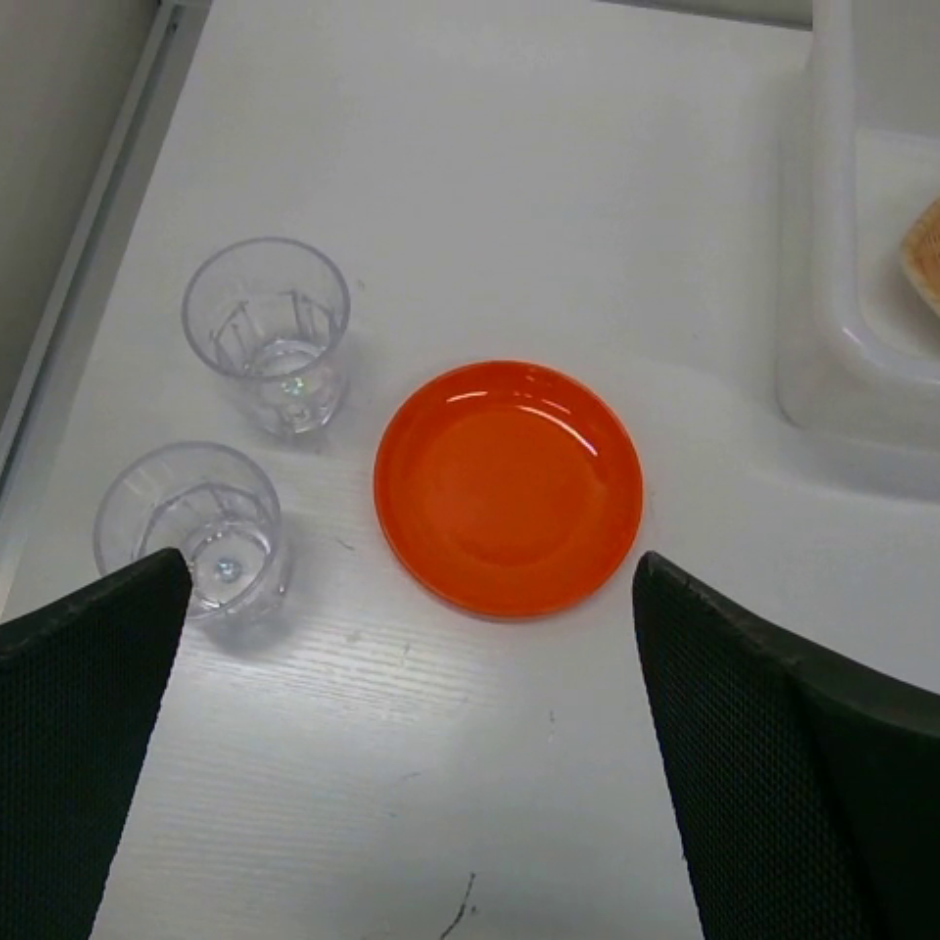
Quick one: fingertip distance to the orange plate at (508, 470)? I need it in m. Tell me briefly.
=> Roughly 0.30 m.
